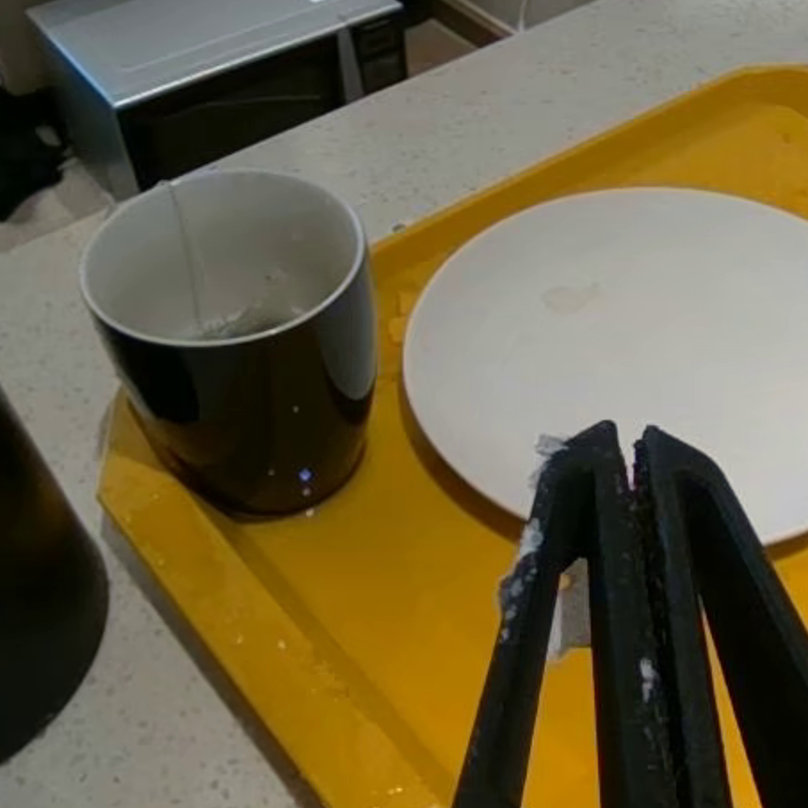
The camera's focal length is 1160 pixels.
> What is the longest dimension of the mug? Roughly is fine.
12 centimeters
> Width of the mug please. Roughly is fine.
8 centimeters
